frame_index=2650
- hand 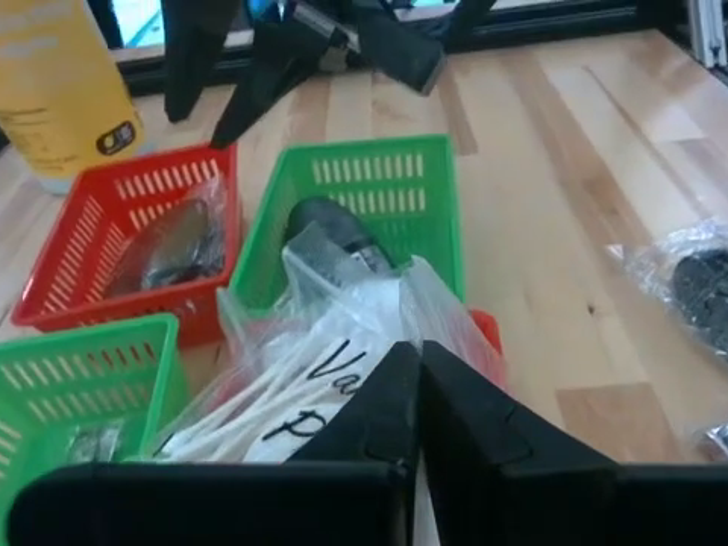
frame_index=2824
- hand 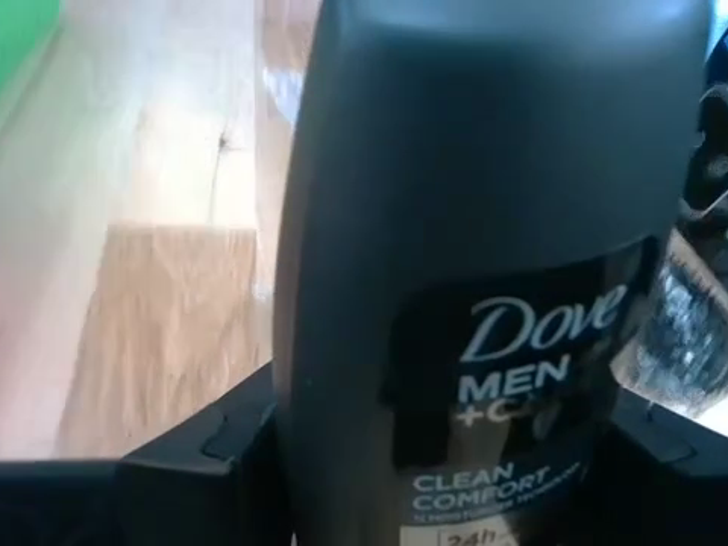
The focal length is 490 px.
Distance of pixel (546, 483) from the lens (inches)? approximately 2.5 inches
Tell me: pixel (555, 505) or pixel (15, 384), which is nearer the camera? pixel (555, 505)
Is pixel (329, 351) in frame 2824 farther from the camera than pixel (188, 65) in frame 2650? nope
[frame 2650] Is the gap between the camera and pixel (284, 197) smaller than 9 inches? nope
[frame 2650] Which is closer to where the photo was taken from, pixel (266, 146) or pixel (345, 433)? pixel (345, 433)
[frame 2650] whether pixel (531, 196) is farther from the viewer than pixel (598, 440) yep
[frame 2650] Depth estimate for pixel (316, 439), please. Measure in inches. approximately 2.5 inches
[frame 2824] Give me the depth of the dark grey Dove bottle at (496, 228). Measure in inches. approximately 1.8 inches
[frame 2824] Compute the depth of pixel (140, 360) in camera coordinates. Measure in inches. approximately 5.2 inches
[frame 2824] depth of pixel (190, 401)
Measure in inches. approximately 5.0 inches
